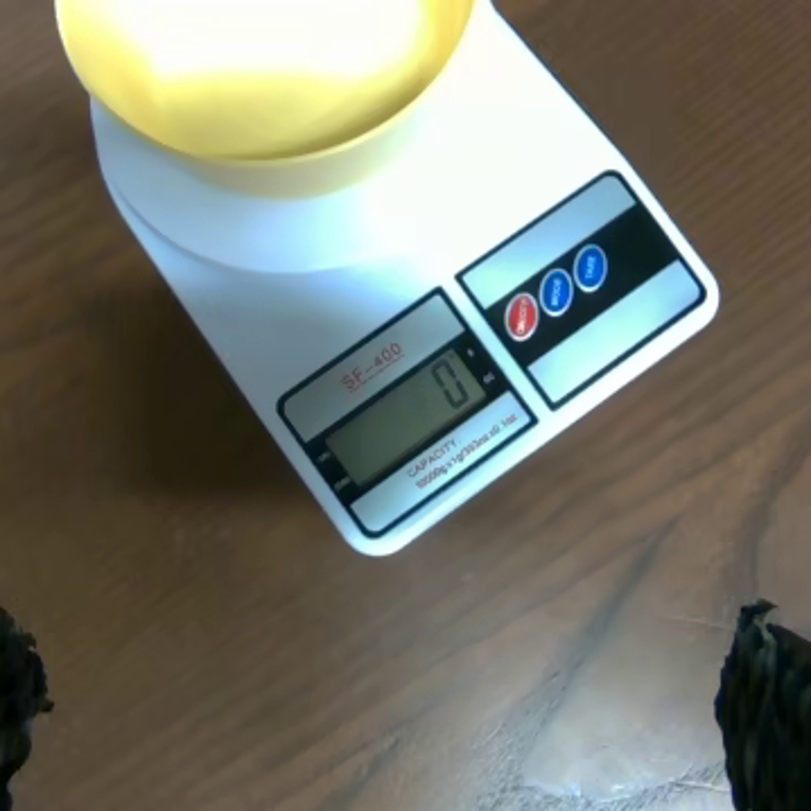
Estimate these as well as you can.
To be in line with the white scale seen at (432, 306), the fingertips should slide 0.016 m right.
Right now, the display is 0.150 m from the gripper tips.
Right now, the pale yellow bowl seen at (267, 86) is 0.202 m from the gripper tips.
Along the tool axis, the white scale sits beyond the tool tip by 0.162 m.
